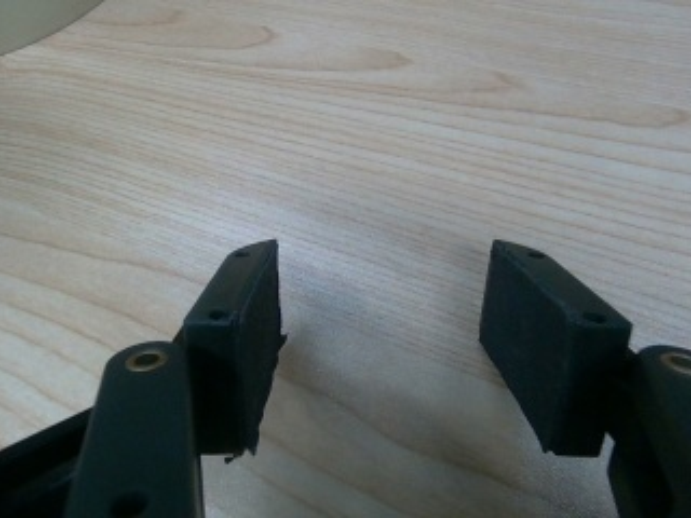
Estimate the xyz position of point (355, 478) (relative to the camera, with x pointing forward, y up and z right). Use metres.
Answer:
(0.099, -0.047, 0.002)

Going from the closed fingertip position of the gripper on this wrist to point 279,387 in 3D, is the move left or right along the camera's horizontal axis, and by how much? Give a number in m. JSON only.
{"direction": "left", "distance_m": 0.022}

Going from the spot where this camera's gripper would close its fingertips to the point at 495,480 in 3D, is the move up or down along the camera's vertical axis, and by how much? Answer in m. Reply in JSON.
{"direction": "down", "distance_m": 0.039}

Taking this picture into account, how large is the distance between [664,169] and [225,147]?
12.7cm

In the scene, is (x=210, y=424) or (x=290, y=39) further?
(x=290, y=39)

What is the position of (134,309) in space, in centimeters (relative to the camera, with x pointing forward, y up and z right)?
(12.3, -1.3, -5.6)

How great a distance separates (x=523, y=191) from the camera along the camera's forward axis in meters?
0.130

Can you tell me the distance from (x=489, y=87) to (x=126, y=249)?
4.76 inches

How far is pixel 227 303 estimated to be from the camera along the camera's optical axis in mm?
72

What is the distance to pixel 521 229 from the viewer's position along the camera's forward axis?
12.4 centimetres

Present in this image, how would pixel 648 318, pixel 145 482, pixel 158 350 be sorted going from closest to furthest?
1. pixel 145 482
2. pixel 158 350
3. pixel 648 318

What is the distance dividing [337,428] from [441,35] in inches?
5.27

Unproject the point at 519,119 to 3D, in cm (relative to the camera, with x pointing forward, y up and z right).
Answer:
(14.2, 4.2, 5.2)

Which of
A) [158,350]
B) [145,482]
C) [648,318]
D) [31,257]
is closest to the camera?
[145,482]

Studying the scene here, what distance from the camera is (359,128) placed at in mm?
146

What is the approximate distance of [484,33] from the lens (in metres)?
0.161

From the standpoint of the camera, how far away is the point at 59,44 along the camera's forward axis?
0.180 meters

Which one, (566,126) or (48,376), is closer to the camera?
(48,376)

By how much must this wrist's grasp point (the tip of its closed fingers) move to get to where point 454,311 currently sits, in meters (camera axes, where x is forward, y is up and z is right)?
(0.003, -0.006, 0.020)

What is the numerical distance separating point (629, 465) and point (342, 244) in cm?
8.0

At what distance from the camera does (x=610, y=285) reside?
115mm

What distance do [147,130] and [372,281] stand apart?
0.305 feet

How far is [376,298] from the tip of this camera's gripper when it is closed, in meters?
0.007

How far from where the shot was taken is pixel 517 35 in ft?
0.523

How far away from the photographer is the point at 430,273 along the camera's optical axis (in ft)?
0.396

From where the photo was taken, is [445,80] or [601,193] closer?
[601,193]

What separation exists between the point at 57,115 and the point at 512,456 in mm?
176
